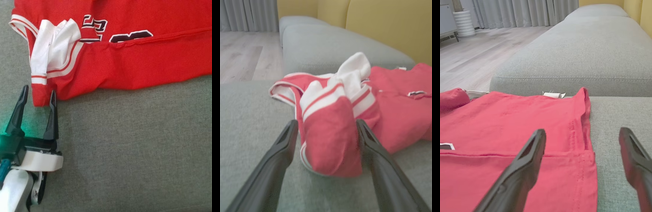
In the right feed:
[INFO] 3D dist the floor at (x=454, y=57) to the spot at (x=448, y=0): 1463 mm
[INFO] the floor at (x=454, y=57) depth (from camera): 2191 mm
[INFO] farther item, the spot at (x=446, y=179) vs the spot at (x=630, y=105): the spot at (x=630, y=105)
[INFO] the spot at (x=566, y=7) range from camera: 3208 mm
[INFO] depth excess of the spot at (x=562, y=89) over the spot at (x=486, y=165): 308 mm
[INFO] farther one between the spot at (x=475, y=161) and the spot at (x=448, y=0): the spot at (x=448, y=0)
